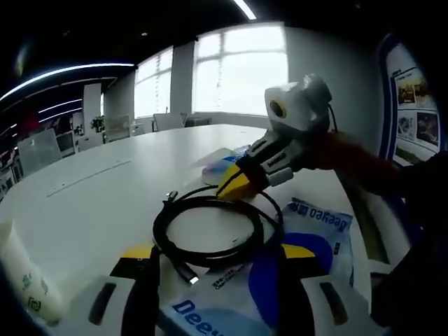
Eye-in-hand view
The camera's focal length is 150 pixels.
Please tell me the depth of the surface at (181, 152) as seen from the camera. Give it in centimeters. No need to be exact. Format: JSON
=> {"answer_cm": 48}
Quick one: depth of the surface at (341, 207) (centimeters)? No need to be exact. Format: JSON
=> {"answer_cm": 20}
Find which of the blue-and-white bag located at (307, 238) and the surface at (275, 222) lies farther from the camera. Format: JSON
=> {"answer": "surface at (275, 222)"}
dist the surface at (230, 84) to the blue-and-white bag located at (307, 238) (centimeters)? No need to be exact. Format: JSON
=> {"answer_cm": 261}
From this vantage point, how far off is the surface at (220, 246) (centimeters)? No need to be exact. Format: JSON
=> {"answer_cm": 14}
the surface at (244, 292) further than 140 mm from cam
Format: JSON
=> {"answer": false}
